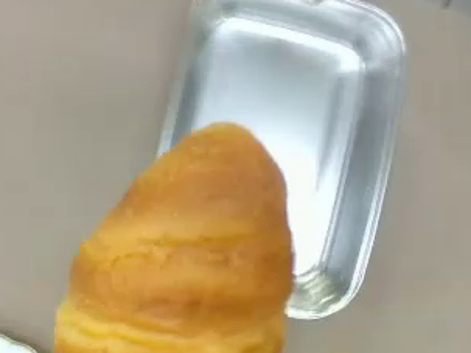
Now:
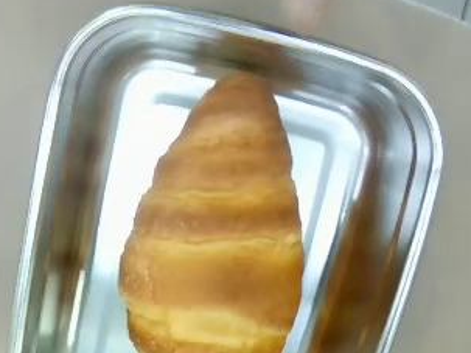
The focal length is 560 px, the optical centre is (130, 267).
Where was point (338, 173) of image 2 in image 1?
[346, 84]
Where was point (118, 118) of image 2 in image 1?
[211, 51]
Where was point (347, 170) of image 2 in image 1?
[351, 82]
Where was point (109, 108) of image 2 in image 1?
[206, 42]
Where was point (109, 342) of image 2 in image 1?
hidden
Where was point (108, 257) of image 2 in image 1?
hidden
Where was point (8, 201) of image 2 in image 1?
[136, 104]
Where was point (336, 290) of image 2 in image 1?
[352, 158]
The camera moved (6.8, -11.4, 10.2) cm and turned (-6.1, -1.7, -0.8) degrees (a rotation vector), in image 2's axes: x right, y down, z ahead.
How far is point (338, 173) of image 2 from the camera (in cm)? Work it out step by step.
In image 1: (346, 84)
Lens distortion: too large to triangulate
Estimated depth ≈ 21.4 cm
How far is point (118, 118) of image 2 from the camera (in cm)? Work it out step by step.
In image 1: (211, 51)
Lens distortion: too large to triangulate
Estimated depth ≈ 21.9 cm
